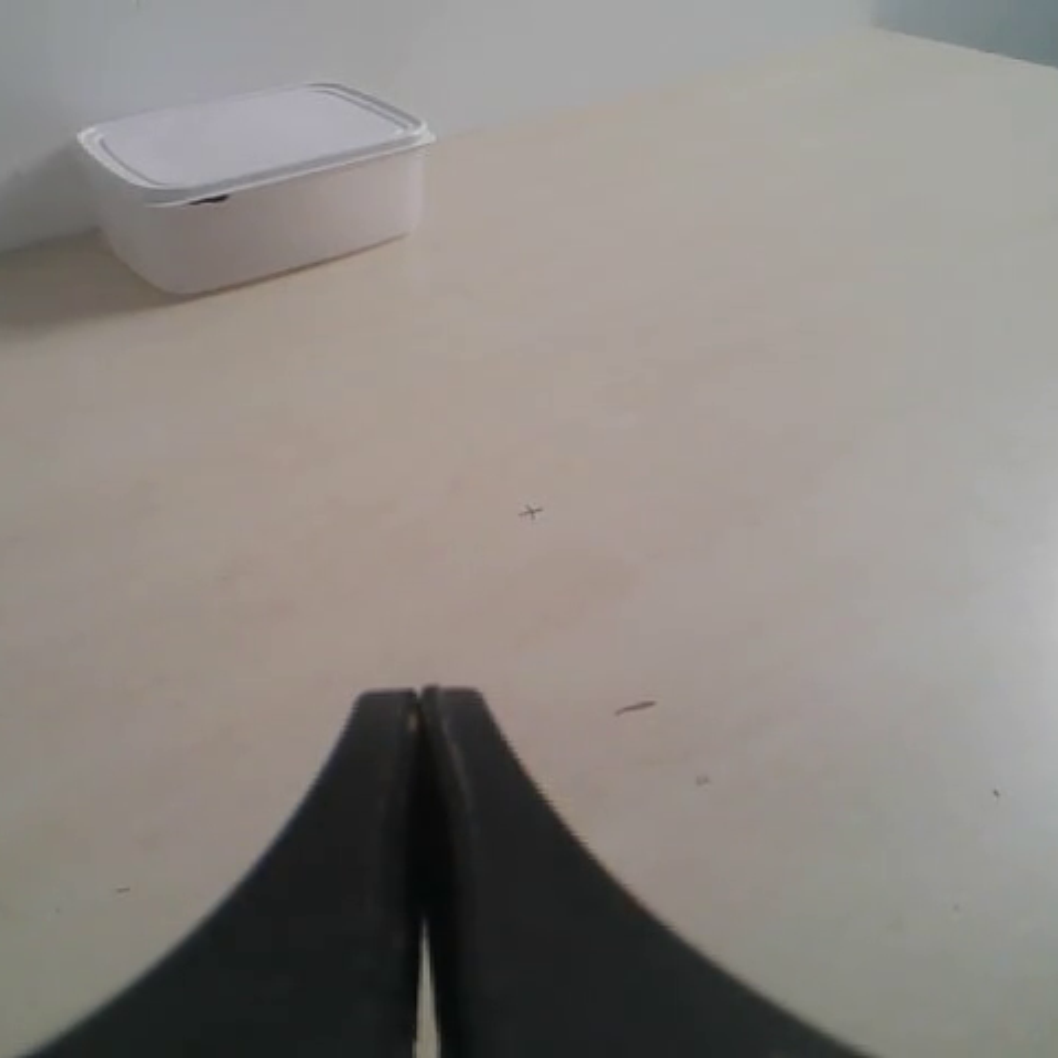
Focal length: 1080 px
depth at the container at [261, 186]	580 millimeters
object length the container at [261, 186]	190 millimeters
